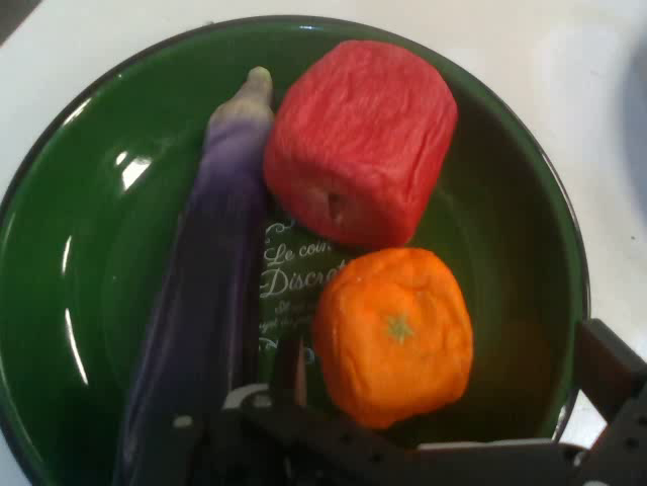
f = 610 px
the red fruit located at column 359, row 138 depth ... 20.8 cm.
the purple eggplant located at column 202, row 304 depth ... 20.9 cm.
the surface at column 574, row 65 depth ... 29.5 cm.
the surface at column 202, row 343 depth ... 20.3 cm.
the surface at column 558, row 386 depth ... 21.7 cm.
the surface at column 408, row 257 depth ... 21.0 cm.
